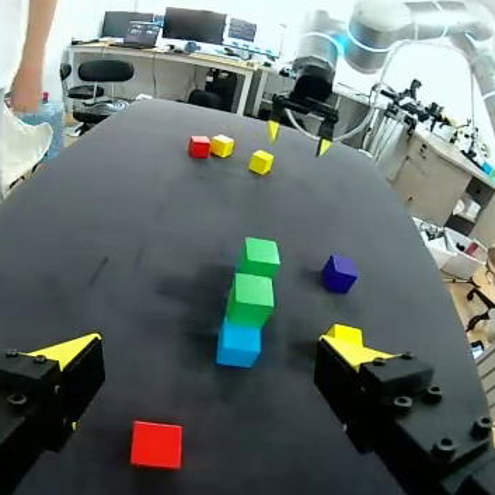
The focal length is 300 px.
The red cube near (156, 442) is at a depth of 5.9 in.
The physical width of the green cube near (248, 309) comes out to 1.4 in.
From the viewpoint of this photo, the yellow cube near (220, 145) is 20.7 in away.
Of the two, the purple cube near (340, 274) and the green cube near (248, 309), the farther is the purple cube.
